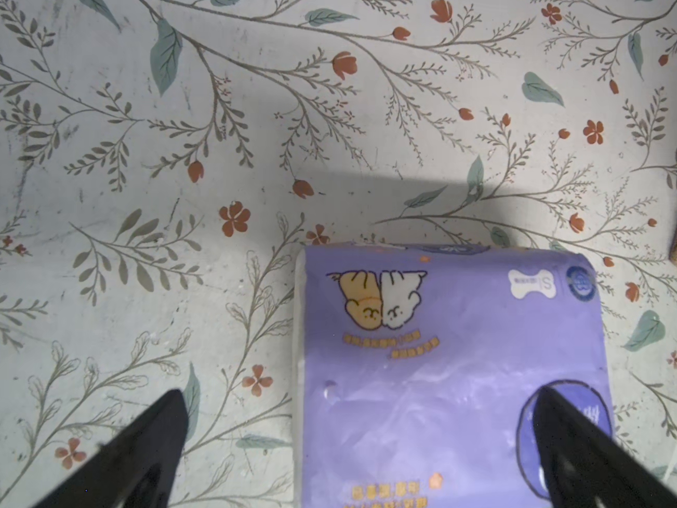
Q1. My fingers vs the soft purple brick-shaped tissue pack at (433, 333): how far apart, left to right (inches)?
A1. Right: 1.1 in

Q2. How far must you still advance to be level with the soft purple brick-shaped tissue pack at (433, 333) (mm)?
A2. Approximately 40 mm

